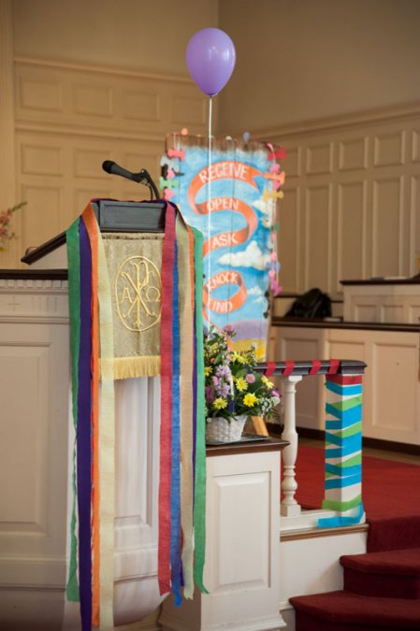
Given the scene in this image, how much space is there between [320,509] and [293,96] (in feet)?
19.1

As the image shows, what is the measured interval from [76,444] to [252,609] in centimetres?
134

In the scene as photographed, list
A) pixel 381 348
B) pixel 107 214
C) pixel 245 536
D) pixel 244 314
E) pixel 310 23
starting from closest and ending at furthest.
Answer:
pixel 107 214
pixel 245 536
pixel 244 314
pixel 381 348
pixel 310 23

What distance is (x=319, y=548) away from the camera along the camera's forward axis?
461 cm

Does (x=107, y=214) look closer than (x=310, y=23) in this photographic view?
Yes

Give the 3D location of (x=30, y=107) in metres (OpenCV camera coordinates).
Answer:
(-1.66, -1.93, 9.45)

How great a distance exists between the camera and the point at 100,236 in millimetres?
3371

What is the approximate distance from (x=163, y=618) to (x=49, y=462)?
3.99 feet

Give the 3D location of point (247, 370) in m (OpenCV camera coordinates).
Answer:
(0.16, 0.23, 4.33)

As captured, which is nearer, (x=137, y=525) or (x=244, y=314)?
(x=137, y=525)

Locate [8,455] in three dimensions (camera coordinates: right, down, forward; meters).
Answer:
(-0.70, 0.49, 3.53)

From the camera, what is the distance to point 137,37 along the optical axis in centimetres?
1001

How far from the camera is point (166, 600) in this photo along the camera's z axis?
4.34m

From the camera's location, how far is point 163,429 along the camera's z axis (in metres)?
3.55

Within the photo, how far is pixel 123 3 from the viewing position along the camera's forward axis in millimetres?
9961

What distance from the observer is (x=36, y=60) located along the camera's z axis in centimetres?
946

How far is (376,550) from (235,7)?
6959mm

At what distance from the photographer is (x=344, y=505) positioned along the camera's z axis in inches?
184

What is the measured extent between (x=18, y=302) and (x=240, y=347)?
96.6 inches

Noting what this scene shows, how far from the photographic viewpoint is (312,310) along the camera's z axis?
29.2 ft

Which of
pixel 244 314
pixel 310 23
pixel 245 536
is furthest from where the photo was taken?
pixel 310 23

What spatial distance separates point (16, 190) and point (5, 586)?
6406 mm

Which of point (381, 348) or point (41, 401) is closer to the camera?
point (41, 401)
